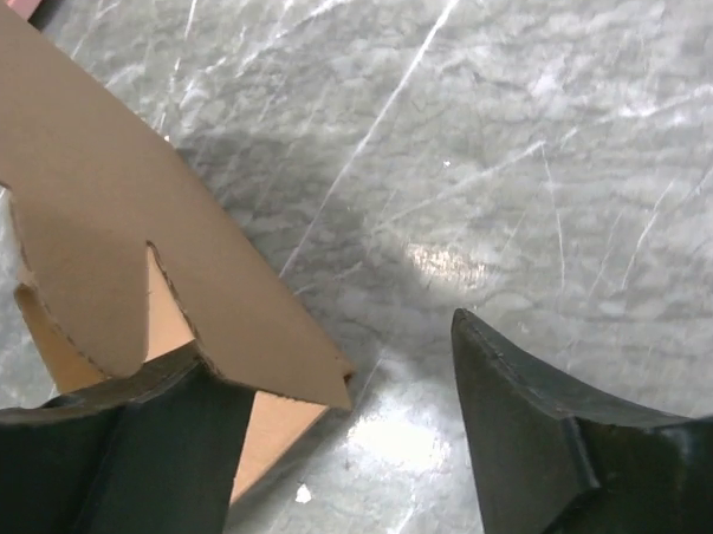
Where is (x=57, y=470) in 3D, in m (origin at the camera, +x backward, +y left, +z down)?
(-0.056, 0.036, 0.024)

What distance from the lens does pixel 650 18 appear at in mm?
201

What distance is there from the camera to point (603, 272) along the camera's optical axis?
0.193 meters

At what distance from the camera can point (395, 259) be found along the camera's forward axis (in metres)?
0.235

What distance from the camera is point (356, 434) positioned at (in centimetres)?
22.9

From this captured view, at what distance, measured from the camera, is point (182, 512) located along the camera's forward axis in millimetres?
89

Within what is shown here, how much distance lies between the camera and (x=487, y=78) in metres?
0.230

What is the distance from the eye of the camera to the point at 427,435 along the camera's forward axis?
0.702 ft

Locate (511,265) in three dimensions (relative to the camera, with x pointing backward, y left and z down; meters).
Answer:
(-0.210, -0.071, -0.001)

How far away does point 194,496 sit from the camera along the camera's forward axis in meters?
0.095

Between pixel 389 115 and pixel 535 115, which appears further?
pixel 389 115

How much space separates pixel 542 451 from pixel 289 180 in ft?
0.749

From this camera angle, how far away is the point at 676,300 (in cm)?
18.0

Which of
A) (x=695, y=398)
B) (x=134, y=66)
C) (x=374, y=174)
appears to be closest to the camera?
(x=695, y=398)

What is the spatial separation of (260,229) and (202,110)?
0.102 metres

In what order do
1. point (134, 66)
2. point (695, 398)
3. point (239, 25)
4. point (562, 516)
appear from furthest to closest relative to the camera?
point (134, 66)
point (239, 25)
point (695, 398)
point (562, 516)

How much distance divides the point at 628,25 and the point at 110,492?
0.834 ft

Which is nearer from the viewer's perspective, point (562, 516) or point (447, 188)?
point (562, 516)

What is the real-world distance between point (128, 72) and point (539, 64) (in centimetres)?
29.7

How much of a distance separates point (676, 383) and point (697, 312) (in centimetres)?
2.9

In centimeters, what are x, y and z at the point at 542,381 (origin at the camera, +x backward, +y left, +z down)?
(-8.7, -3.5, 2.2)

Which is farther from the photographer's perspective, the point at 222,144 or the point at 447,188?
the point at 222,144

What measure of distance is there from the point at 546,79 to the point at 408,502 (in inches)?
8.23
